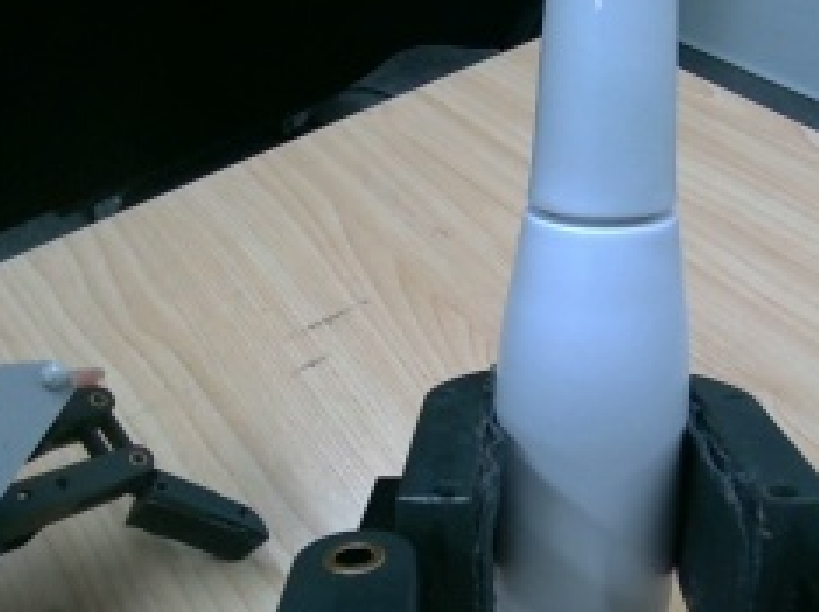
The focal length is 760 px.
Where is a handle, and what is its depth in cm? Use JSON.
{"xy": [593, 319], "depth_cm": 8.3}
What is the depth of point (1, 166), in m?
1.18
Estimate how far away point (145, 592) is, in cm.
25.8
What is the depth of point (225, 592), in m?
0.26
